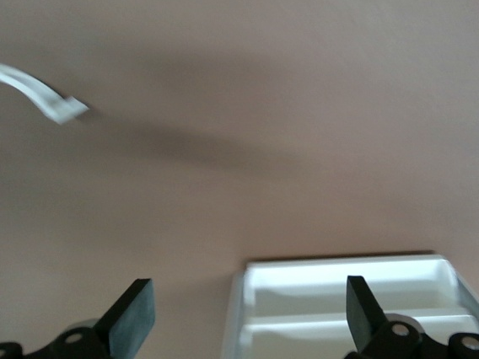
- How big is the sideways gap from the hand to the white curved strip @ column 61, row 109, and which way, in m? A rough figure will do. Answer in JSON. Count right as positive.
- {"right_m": -0.22}
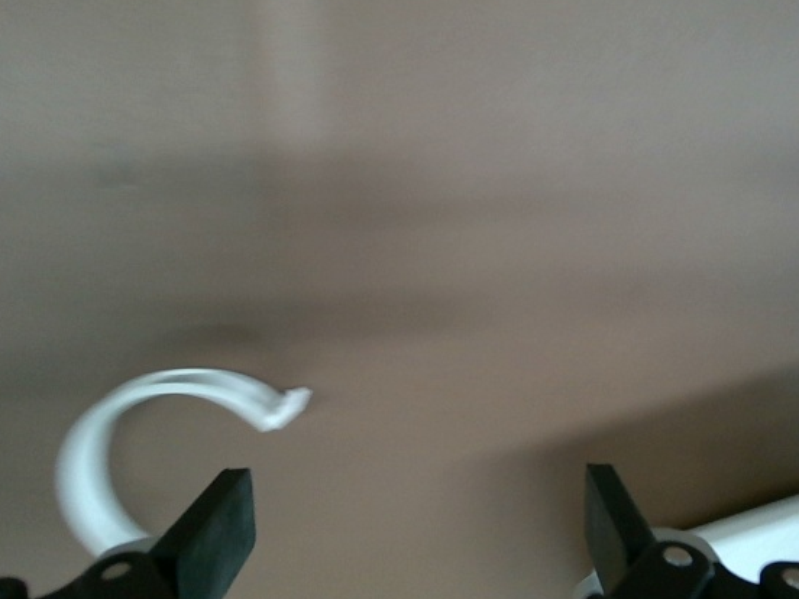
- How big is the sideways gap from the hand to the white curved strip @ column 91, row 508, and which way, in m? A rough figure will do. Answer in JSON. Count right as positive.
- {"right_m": -0.26}
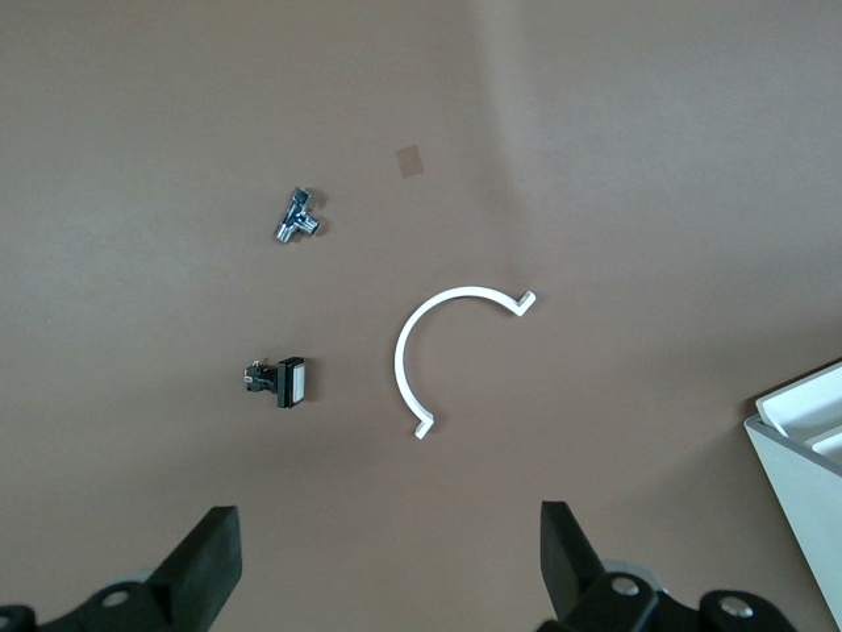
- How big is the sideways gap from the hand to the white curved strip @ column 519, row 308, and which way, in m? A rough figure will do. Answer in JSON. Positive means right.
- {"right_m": 0.11}
